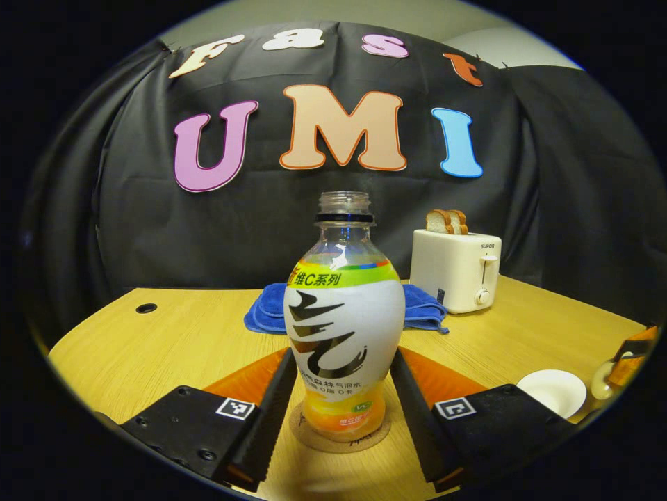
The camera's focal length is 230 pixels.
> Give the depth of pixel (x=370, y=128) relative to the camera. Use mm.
Around 527 mm.
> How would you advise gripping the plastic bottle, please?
Gently and upright, without squeezing hard.
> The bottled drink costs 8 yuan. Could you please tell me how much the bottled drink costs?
The bottled drink costs 8 yuan.
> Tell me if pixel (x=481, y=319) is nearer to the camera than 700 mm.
Yes.
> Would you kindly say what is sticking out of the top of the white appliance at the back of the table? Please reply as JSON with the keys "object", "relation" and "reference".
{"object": "bread slices", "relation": "in", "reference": "toaster"}
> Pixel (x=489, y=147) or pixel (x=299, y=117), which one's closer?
Pixel (x=299, y=117).
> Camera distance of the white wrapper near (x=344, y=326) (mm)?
Around 88 mm.
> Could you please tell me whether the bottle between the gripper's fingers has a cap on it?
No, it doesn't.
